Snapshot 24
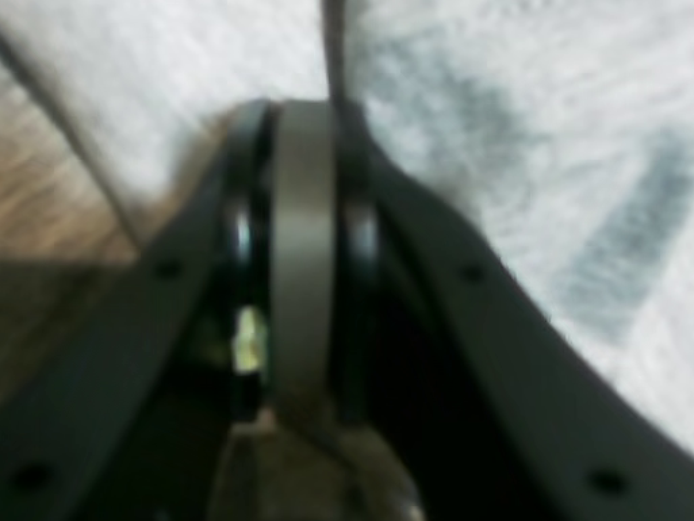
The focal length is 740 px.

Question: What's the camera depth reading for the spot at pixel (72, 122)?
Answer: ~4.1 inches

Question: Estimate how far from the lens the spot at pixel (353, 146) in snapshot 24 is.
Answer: ~3.9 inches

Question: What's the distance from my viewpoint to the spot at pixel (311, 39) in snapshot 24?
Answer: ~4.1 inches

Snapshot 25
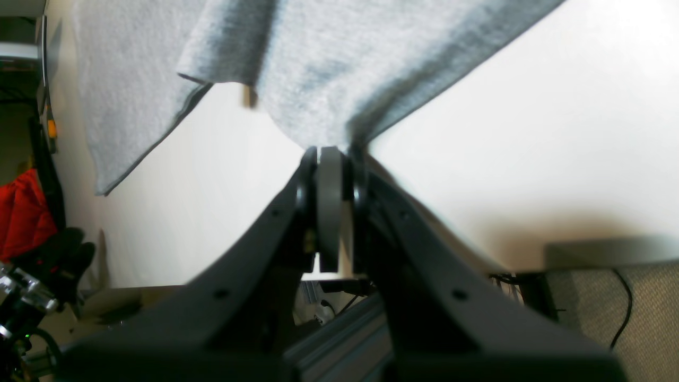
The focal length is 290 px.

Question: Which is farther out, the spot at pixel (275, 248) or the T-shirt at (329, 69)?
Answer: The T-shirt at (329, 69)

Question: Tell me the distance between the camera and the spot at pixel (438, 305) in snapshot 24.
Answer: ~3.1 inches

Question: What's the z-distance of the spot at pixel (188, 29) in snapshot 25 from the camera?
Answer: ~7.8 inches

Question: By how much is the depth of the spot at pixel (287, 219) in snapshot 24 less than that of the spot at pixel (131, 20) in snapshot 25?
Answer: 6.9 inches

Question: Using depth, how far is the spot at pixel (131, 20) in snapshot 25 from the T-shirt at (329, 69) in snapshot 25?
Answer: ~10.2 inches

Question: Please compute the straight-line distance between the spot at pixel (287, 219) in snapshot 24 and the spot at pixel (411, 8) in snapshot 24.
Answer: ~1.3 inches

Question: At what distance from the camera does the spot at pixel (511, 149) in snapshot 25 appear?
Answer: ~3.3 inches

